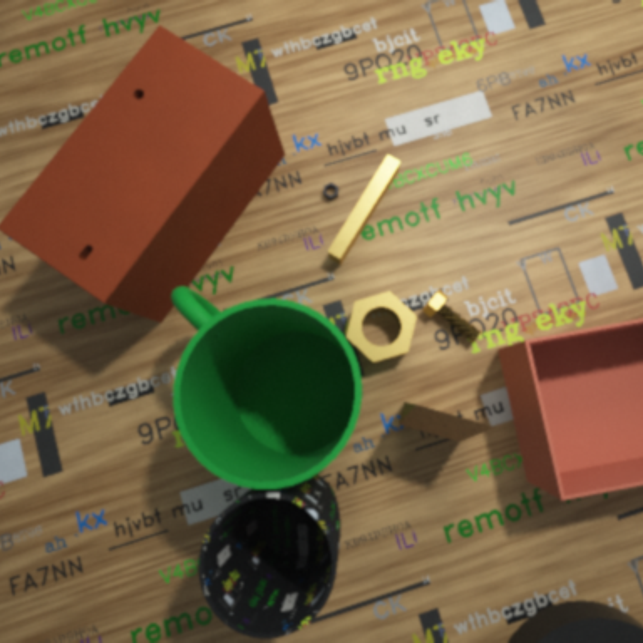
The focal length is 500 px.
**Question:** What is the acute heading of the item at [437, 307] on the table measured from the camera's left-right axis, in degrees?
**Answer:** 41°

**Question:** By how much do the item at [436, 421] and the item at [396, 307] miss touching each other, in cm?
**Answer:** 3 centimeters

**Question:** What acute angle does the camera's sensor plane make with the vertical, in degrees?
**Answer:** 81°

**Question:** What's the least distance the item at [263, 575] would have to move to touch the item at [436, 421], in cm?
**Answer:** 6 centimeters

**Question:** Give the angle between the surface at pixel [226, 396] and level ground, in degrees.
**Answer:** 90°

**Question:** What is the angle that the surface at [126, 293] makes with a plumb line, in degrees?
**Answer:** 0°

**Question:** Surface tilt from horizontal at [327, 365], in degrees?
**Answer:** 0°

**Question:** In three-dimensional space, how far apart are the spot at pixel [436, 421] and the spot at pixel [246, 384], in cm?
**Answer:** 12 centimeters

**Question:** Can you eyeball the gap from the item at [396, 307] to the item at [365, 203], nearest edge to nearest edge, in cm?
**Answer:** 3 centimeters

